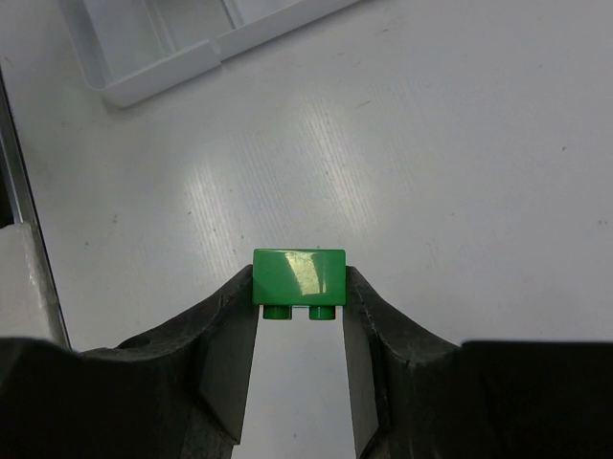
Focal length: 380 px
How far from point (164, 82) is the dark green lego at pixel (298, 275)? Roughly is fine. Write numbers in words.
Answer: thirty-seven centimetres
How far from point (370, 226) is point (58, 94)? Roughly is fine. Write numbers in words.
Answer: thirty-nine centimetres
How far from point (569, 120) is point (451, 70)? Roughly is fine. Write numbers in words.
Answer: thirteen centimetres
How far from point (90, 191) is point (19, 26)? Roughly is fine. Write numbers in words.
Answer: twenty-three centimetres
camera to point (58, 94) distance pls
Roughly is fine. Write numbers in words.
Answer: forty-three centimetres
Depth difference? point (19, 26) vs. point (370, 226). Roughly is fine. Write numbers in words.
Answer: seven centimetres
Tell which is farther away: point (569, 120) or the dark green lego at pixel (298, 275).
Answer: point (569, 120)
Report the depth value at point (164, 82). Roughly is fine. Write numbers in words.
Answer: forty-one centimetres
